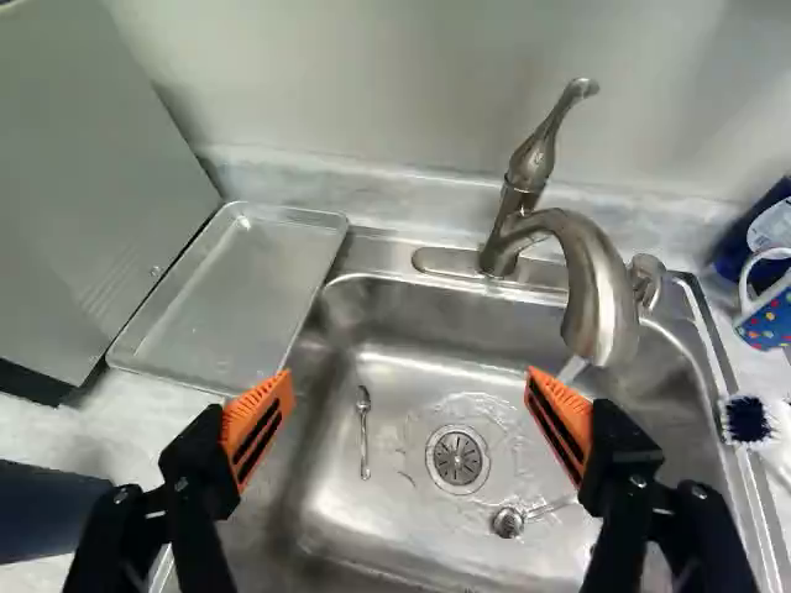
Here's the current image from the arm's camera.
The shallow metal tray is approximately 32.5cm in width.
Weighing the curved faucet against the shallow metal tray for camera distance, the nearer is the curved faucet.
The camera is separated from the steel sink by 46.6cm.
